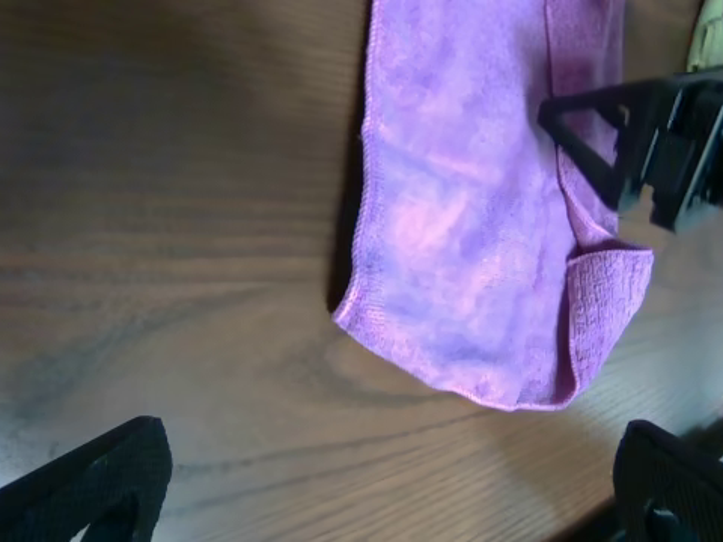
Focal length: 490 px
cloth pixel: (x=460, y=225)
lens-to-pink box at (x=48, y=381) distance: No pink box visible.
